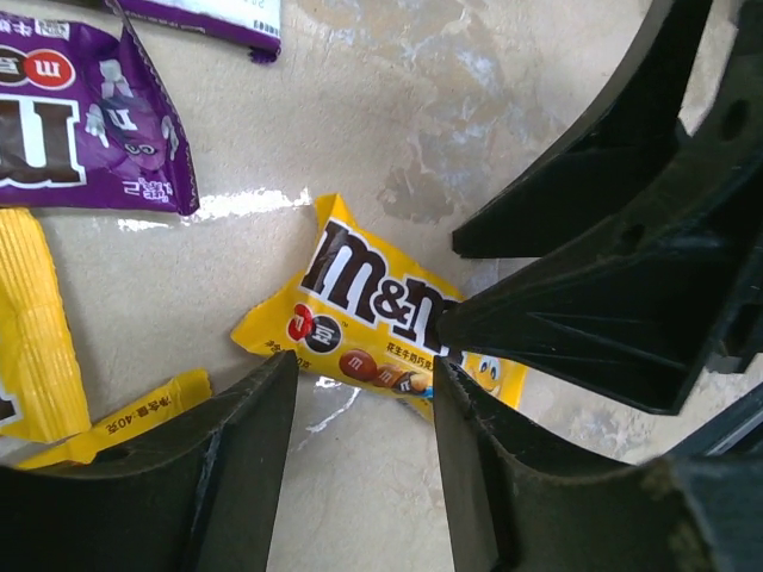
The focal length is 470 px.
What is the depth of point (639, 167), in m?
0.165
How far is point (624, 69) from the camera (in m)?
0.153
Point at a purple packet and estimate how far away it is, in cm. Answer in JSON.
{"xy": [84, 130], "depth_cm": 12.4}
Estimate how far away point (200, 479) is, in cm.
7.0
